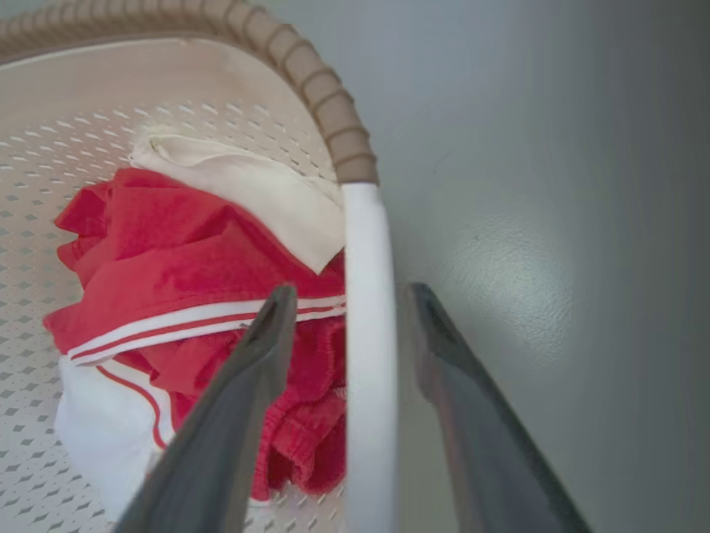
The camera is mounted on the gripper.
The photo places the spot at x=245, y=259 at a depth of 19 centimeters.
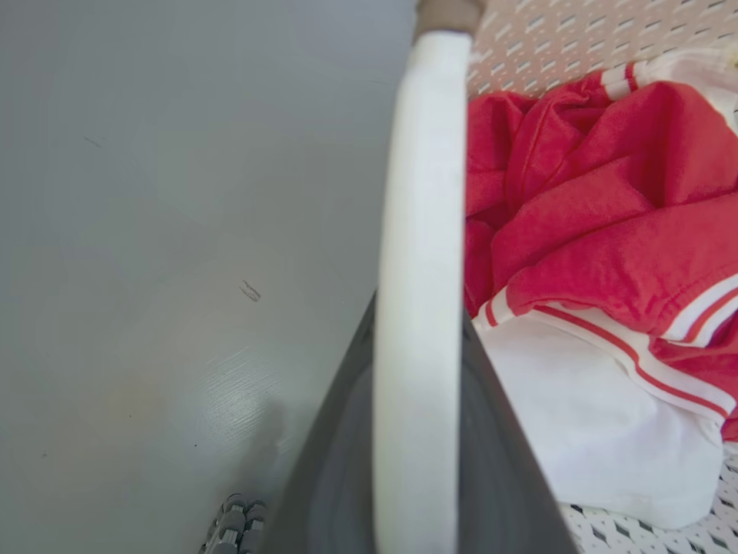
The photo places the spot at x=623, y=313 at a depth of 12 centimeters.
